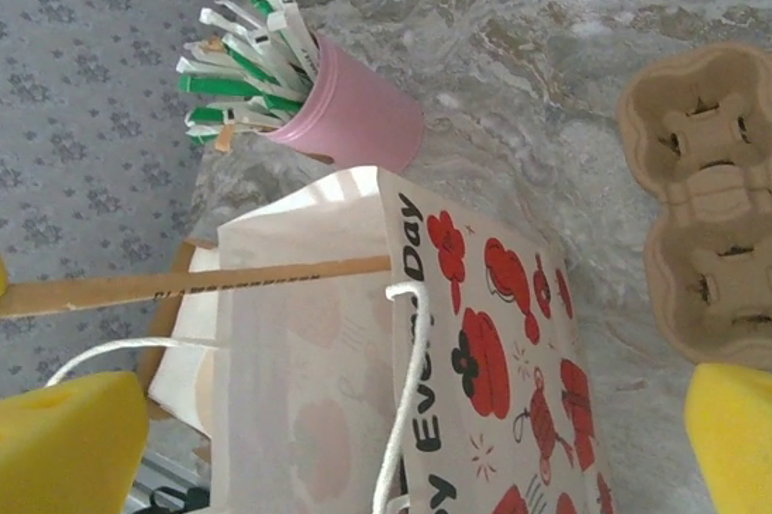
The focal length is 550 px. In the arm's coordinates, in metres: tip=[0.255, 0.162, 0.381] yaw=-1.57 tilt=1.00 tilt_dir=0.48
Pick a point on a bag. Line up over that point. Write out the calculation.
Bag: at (500, 447)
Going straight down, the gripper lands at: (732, 405)
Offset right in the picture ≈ -0.081 m
Offset up in the picture ≈ -0.018 m
Picture right, in the arm's axes = (cos(yaw), sin(yaw)) = (cos(-1.57), sin(-1.57)) = (0.001, -1.000)
Picture up, in the arm's axes = (-sin(yaw), cos(yaw)) = (1.000, 0.001)
Move = offset right * picture right + offset up * picture up = -0.081 * (0.001, -1.000) + (-0.018) * (1.000, 0.001) = (-0.018, 0.081) m
Goal = tip + move = (0.255, 0.162) + (-0.018, 0.081) = (0.237, 0.243) m
Distance to move = sqrt((-0.018)^2 + 0.081^2) = 0.083 m
Already lined up (within 0.02 m)? 0.083 >= 0.02, so no
